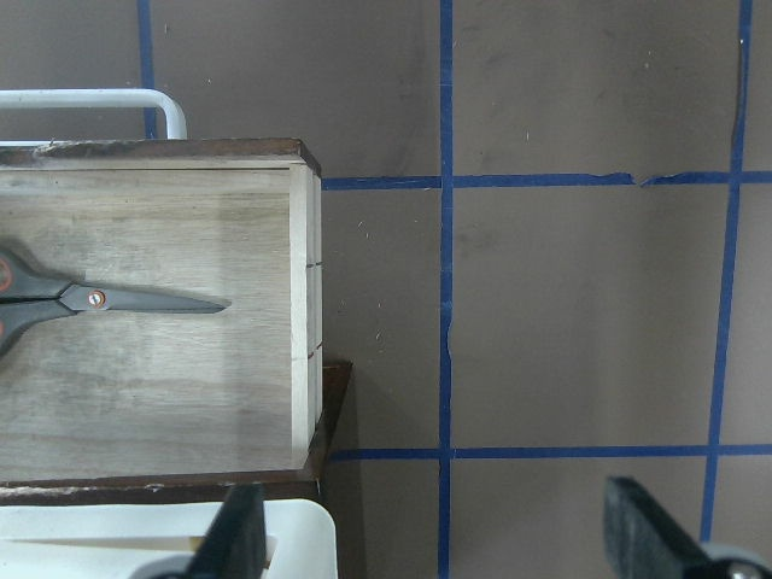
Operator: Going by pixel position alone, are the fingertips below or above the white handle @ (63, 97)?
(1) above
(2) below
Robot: (2)
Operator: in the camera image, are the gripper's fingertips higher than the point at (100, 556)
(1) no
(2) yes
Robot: (2)
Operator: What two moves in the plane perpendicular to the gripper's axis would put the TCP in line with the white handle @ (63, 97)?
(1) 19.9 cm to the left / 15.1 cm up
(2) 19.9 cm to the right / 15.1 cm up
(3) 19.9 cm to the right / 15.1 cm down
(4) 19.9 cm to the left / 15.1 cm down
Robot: (1)
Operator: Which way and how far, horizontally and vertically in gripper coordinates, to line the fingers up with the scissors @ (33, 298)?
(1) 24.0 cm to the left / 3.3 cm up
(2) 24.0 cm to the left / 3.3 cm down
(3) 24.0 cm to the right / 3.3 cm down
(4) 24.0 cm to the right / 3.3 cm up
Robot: (1)
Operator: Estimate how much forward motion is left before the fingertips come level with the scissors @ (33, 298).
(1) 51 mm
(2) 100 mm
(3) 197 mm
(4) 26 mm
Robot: (3)
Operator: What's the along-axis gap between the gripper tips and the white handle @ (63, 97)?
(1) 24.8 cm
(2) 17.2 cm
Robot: (2)
